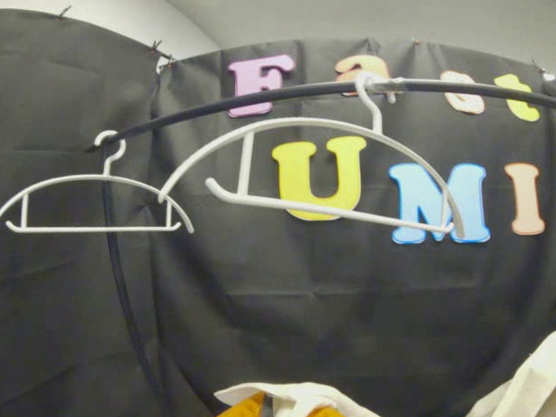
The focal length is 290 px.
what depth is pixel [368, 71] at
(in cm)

100.6 centimeters

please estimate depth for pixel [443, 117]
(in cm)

89.8 centimeters

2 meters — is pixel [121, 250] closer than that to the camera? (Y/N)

Y

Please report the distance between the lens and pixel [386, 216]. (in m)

0.895 meters

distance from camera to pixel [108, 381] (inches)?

26.5 inches

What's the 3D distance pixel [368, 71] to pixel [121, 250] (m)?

1.209 meters

